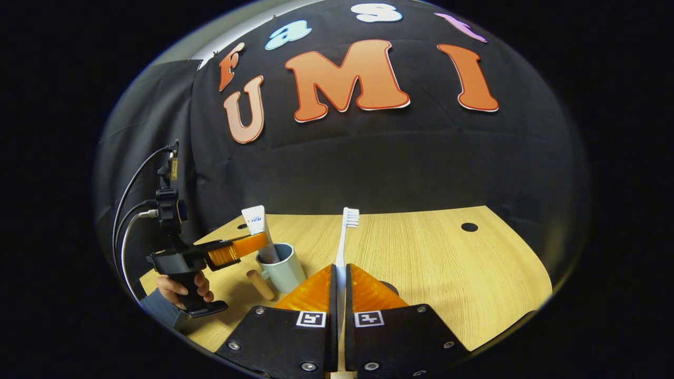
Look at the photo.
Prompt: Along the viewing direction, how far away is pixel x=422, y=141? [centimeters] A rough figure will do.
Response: 43 centimeters.

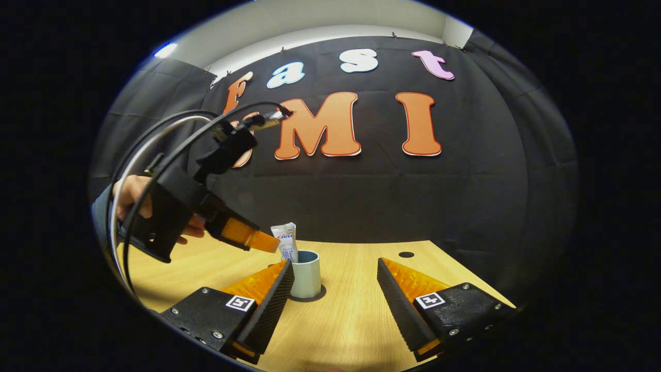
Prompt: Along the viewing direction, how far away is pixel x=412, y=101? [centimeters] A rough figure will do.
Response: 52 centimeters.

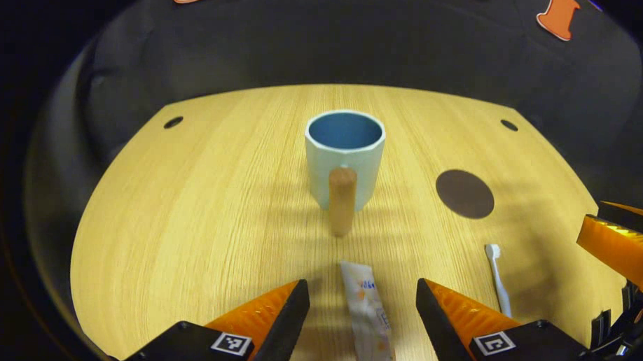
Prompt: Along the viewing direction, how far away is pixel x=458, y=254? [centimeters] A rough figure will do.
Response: 17 centimeters.

